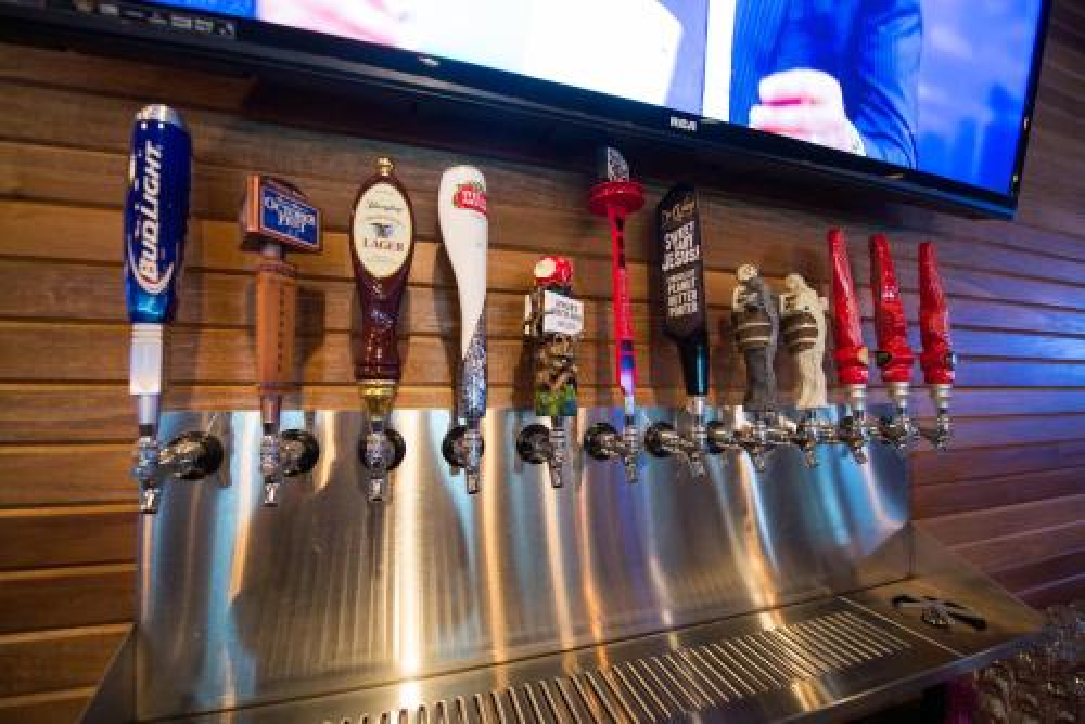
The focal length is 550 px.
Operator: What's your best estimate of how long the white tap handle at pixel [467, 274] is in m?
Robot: 0.30 m
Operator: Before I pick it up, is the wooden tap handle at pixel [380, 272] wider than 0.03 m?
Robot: yes
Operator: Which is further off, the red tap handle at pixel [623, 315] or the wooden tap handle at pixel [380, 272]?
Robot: the red tap handle
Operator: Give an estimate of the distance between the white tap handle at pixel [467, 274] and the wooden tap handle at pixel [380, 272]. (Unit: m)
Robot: 0.10 m
